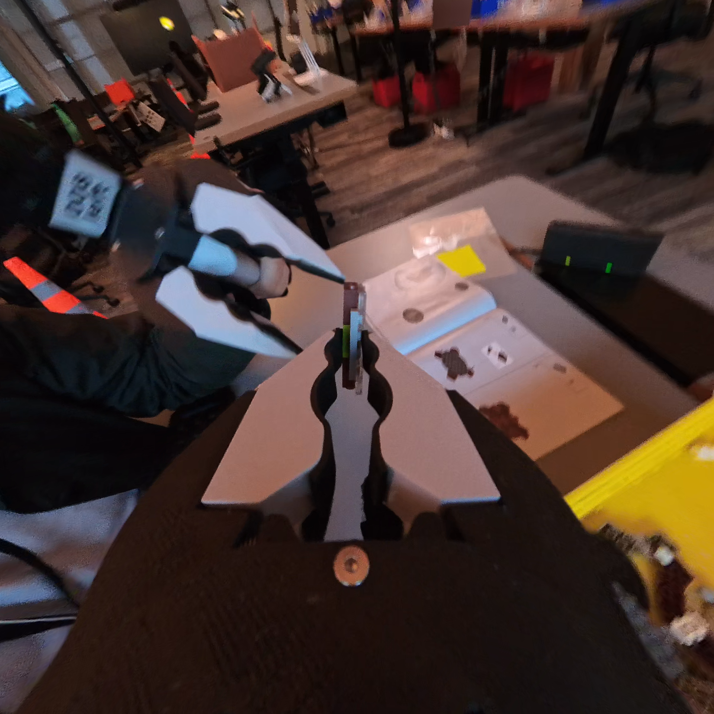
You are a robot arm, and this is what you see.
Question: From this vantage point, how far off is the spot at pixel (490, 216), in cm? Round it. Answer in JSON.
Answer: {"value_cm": 59}

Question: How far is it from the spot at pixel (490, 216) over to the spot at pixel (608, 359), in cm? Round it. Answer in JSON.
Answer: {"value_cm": 37}

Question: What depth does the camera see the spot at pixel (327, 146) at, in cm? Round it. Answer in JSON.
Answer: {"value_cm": 334}

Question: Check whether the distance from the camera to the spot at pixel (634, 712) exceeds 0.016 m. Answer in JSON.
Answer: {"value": true}

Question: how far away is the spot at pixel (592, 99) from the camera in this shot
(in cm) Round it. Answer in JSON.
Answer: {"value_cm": 232}

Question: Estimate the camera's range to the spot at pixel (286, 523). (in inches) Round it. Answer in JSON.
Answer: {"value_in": 2}

